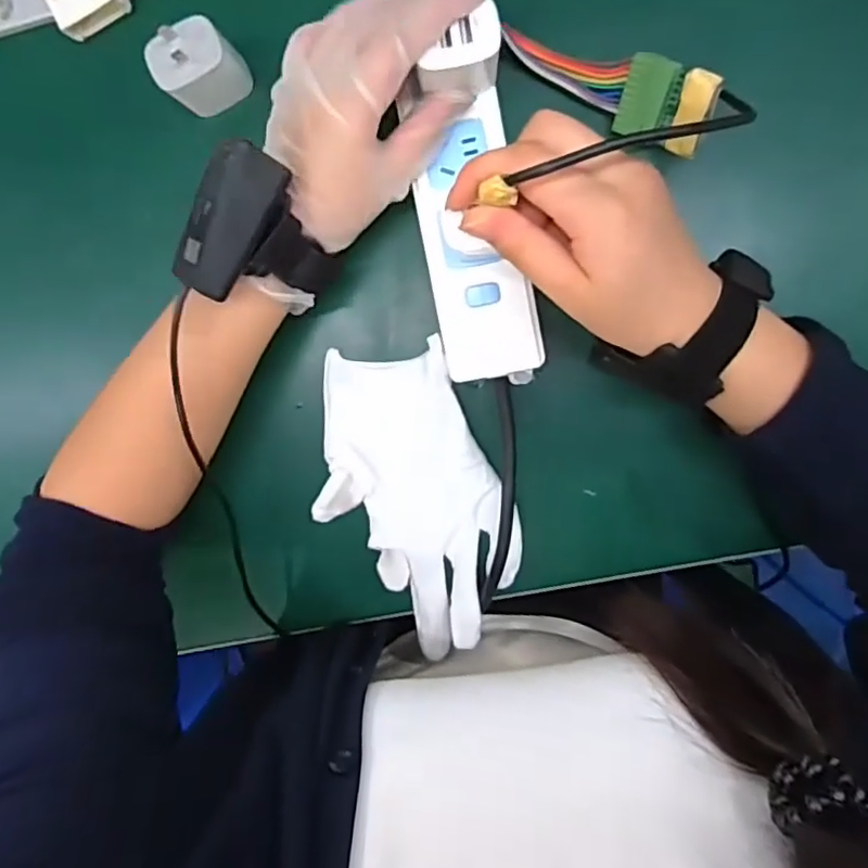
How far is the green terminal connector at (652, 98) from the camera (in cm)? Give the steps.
Endpoints: (652, 52), (627, 135)
True size ≈ 4.5 cm
Size in the image = √((652 - 627)² + (135 - 52)²) = 87 px
Focal length ≈ 660 px
Distance = focal length · true size / size in the image = 660 · 4.5 / 87 = 34.1 cm
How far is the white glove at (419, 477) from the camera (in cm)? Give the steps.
Endpoints: (440, 345), (417, 636)
True size ≈ 17.4 cm
Size in the image = √((440 - 417)² + (636 - 345)²) = 292 px
Distance = focal length · true size / size in the image = 660 · 17.4 / 292 = 39.3 cm
